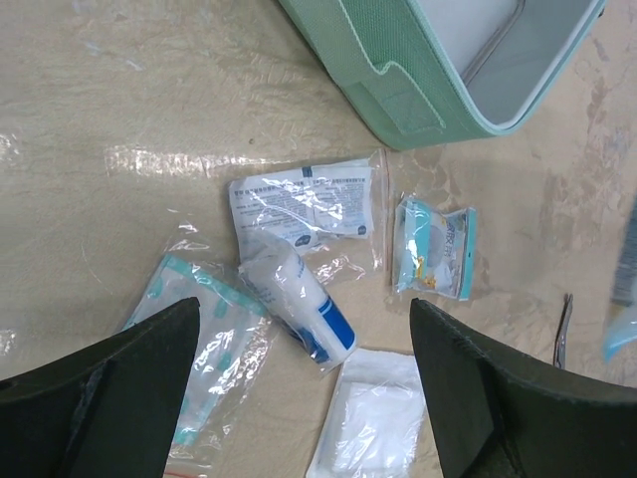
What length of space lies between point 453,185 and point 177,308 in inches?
10.11

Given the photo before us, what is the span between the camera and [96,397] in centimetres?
7.9

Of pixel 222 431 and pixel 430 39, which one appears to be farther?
pixel 222 431

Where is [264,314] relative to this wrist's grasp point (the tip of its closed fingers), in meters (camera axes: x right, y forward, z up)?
(-0.028, 0.085, -0.019)

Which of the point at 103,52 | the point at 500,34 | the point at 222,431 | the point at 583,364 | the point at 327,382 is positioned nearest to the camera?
the point at 103,52

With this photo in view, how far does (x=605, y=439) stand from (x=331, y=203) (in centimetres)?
20.2

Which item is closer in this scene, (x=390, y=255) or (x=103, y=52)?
(x=103, y=52)

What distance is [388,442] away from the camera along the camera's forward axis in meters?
0.29

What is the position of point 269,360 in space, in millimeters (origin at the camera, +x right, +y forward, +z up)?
(-35, 241, -74)

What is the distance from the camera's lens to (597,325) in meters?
0.49

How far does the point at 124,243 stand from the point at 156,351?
10.6cm

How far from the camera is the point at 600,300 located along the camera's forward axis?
0.48m

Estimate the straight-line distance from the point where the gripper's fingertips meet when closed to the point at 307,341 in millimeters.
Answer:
85

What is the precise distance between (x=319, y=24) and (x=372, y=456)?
288mm

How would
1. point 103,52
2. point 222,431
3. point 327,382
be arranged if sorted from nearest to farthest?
1. point 103,52
2. point 222,431
3. point 327,382

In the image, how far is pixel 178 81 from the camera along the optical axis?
0.20m

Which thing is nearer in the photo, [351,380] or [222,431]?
[222,431]

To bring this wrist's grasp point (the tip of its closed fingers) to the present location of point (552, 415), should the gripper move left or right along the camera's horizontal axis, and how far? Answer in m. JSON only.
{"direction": "right", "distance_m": 0.042}

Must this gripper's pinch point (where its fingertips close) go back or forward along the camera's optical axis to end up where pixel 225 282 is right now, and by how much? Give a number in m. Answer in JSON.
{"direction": "forward", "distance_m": 0.075}

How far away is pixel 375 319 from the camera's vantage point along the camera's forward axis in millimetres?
287

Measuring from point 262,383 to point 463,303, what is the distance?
19.3 cm

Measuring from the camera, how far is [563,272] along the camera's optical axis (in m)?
0.43

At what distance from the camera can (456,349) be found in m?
0.10

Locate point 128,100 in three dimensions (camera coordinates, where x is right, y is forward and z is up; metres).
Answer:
(-0.097, 0.190, 0.070)

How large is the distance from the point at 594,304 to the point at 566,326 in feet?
0.23

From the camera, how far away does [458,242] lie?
1.028 feet

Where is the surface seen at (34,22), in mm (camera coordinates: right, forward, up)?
(-128, 169, 96)
